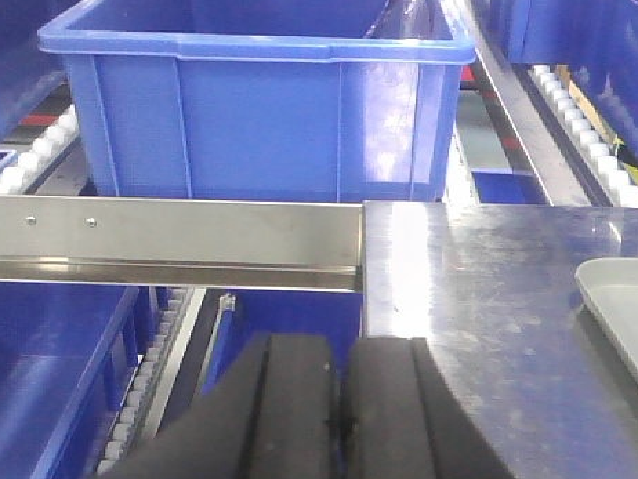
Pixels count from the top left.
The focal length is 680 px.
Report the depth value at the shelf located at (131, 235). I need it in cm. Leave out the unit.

61.6

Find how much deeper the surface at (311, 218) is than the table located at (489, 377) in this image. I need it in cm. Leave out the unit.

23.3

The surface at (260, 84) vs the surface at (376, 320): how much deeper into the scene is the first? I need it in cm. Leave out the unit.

14.3

